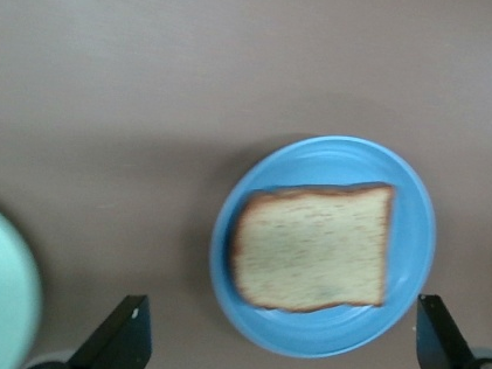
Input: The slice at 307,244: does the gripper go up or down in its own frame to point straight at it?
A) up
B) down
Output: B) down
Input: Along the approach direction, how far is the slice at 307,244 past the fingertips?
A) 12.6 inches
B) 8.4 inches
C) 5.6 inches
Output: B) 8.4 inches
